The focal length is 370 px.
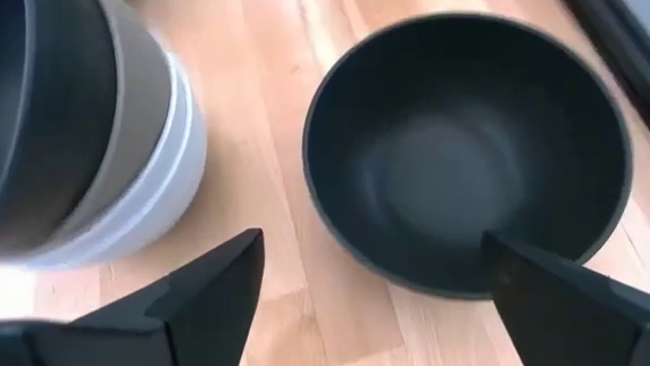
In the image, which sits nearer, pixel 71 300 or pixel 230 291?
pixel 230 291

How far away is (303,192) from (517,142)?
0.140 meters

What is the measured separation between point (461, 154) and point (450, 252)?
68 mm

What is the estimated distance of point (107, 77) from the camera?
146mm

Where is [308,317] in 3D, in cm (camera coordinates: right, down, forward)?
(-1.0, 8.4, 22.5)

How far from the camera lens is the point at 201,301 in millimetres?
69

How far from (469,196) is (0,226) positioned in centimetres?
22.7

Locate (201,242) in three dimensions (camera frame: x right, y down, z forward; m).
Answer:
(-0.085, 0.041, 0.253)

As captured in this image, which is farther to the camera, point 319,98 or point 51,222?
point 319,98

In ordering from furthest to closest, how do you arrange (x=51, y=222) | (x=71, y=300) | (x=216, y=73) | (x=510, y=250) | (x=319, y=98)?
1. (x=216, y=73)
2. (x=71, y=300)
3. (x=319, y=98)
4. (x=51, y=222)
5. (x=510, y=250)

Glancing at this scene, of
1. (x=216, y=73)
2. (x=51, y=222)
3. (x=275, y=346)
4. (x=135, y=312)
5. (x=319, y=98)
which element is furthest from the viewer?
(x=216, y=73)

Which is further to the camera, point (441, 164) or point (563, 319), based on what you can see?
point (441, 164)

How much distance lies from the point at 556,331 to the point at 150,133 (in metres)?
0.173

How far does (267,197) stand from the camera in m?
0.258

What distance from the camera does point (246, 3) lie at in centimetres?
32.7

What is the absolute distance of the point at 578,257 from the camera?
15.1 centimetres

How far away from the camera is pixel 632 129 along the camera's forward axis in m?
0.237

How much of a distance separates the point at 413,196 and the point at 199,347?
0.186 m

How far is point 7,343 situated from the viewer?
0.113 ft

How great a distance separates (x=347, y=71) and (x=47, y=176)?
0.477ft

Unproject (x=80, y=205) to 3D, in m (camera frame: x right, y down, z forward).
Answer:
(-0.103, 0.009, 0.156)

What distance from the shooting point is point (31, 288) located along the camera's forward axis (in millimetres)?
259

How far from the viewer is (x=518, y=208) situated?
210 mm
